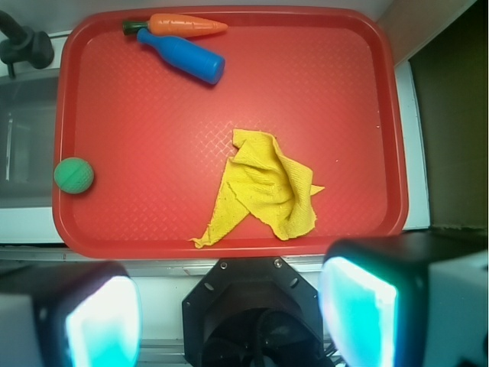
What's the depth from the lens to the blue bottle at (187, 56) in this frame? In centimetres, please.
Approximately 27.8 centimetres.
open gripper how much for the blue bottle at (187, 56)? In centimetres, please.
I'd put it at 3.1 centimetres.
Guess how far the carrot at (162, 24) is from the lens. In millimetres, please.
Somewhere near 286 millimetres.
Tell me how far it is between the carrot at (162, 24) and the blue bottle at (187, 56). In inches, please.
It comes to 2.2 inches.
